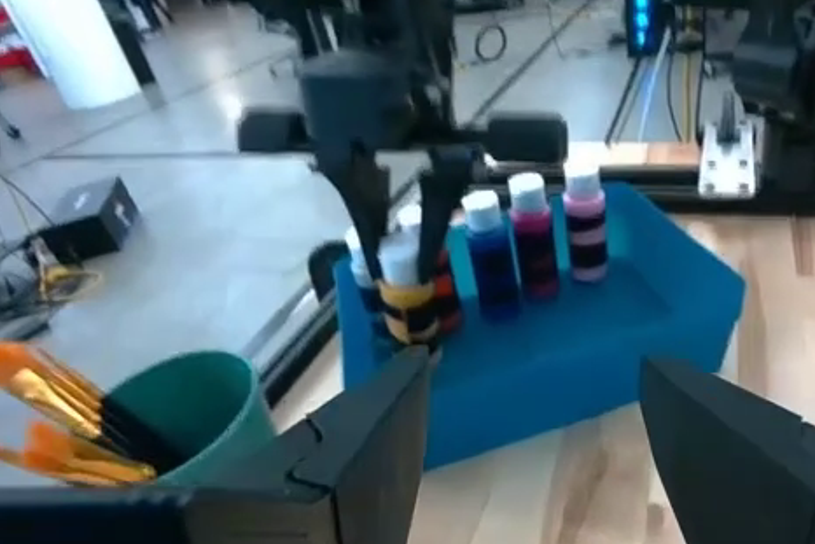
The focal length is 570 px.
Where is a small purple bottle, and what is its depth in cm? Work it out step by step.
Position in the image: (586, 221)
Endpoints: (581, 161), (589, 281)
Size in the image = sqrt((589 - 581)^2 + (281 - 161)^2) = 120 px
Actual size ≈ 10.1 cm
Depth = focal length * actual size / size in the image = 570 * 10.1 / 120 = 48.0 cm
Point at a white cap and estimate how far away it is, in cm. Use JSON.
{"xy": [527, 182], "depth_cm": 43.8}
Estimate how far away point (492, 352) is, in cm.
43.7
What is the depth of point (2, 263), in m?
2.650
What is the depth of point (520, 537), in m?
0.305
